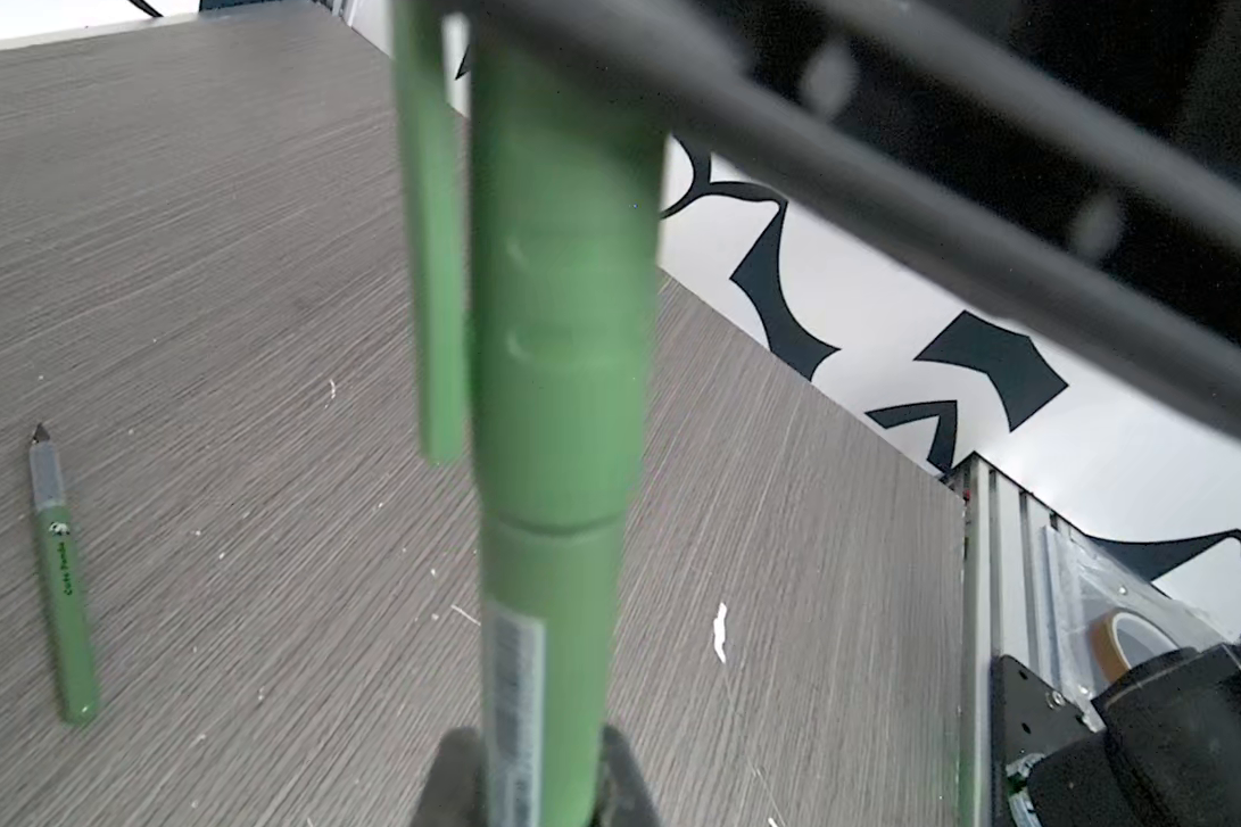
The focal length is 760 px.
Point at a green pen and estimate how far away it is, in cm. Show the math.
Location: (55, 521)
Edge pixels: (40, 423), (83, 725)
Apparent size = √((83 − 40)² + (725 − 423)²) = 305 px
Real size ≈ 12.5 cm
Depth = focal length × real size ÷ apparent size = 760 × 12.5 ÷ 305 = 31.1 cm
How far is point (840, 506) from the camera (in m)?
0.557
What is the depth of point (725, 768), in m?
0.373
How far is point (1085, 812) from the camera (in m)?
0.381
